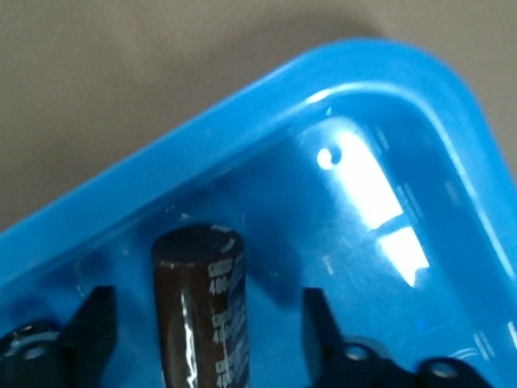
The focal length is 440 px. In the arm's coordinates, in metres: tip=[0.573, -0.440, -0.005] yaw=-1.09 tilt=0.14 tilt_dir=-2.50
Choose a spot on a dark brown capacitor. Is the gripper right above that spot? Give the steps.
Dark brown capacitor: pixel (201, 315)
Going straight down, the gripper lands at: (208, 321)
Error right in the picture ≈ 0.000 m
Error up in the picture ≈ 0.021 m
Picture right, in the arm's axes = (cos(yaw), sin(yaw)) = (cos(-1.09), sin(-1.09)) = (0.462, -0.887)
Picture up, in the arm's axes = (-sin(yaw), cos(yaw)) = (0.887, 0.462)
Move = error right × picture right + error up × picture up = 0.000 × (0.462, -0.887) + 0.021 × (0.887, 0.462) = (0.019, 0.010) m
Goal = tip + move = (0.573, -0.440) + (0.019, 0.010) = (0.592, -0.430) m
Length of the move = √(0.019² + 0.010²) = 0.021 m
Lined up (within 0.02 m)? 0.021 ≥ 0.02, so no
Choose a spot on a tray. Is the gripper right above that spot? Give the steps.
Tray: pixel (404, 69)
Going straight down, the gripper lands at: (208, 321)
Error right in the picture ≈ 0.054 m
Error up in the picture ≈ 0.093 m
Picture right, in the arm's axes = (cos(yaw), sin(yaw)) = (cos(-1.09), sin(-1.09)) = (0.462, -0.887)
Picture up, in the arm's axes = (-sin(yaw), cos(yaw)) = (0.887, 0.462)
Move = error right × picture right + error up × picture up = 0.054 × (0.462, -0.887) + 0.093 × (0.887, 0.462) = (0.107, -0.005) m
Goal = tip + move = (0.573, -0.440) + (0.107, -0.005) = (0.680, -0.445) m
Length of the move = √(0.107² + (-0.005)²) = 0.107 m
Lined up (within 0.02 m)? 0.107 ≥ 0.02, so no
